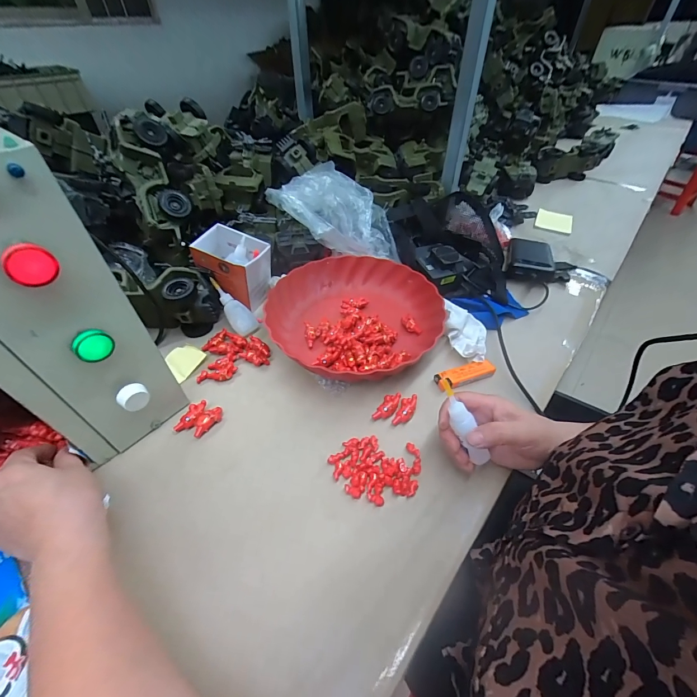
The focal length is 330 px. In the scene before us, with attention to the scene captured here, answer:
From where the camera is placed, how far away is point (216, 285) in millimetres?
481

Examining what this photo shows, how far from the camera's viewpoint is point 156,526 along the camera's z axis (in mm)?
303

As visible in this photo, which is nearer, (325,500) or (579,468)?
(579,468)

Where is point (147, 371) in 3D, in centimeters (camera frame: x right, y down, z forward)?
(-21.0, 2.4, 34.2)

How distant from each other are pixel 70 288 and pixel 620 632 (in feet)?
1.304

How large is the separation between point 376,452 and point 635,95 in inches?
102.35

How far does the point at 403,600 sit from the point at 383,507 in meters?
0.073

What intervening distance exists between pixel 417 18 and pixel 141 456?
1189mm

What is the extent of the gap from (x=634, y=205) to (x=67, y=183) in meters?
1.284

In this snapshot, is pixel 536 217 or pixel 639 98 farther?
pixel 639 98

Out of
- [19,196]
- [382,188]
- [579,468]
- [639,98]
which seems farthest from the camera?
[639,98]

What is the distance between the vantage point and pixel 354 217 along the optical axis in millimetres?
552

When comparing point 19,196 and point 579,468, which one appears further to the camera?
point 579,468

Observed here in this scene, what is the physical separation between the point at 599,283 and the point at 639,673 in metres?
0.640

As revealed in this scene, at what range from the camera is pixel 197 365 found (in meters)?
0.446

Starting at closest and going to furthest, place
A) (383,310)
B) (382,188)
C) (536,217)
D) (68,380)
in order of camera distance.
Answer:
(68,380) < (383,310) < (382,188) < (536,217)

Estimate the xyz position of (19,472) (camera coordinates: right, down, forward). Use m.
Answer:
(-0.258, 0.098, 0.257)

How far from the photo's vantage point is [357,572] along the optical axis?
0.291m

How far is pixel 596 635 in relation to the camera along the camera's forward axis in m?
0.163

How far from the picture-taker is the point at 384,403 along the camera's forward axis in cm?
39.4

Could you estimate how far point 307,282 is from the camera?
53.3 cm

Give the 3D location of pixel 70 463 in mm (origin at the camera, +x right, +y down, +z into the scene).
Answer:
(-253, 105, 298)

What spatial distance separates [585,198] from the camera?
3.159 feet
